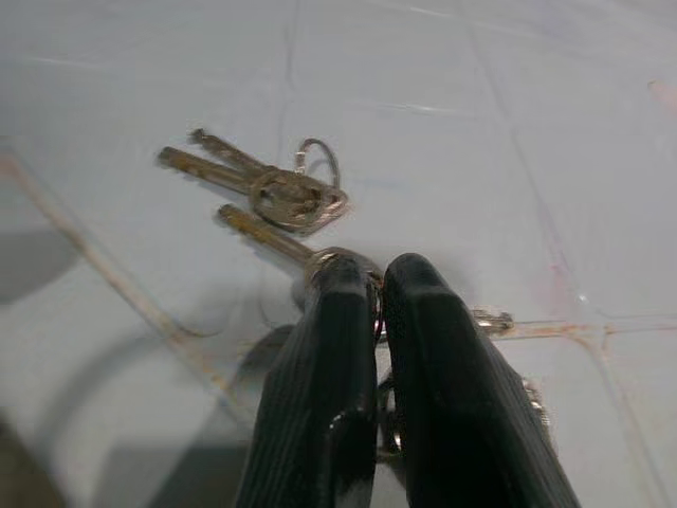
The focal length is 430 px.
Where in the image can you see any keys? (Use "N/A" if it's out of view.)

<277, 189>

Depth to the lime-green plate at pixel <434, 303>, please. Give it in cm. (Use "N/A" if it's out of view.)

N/A

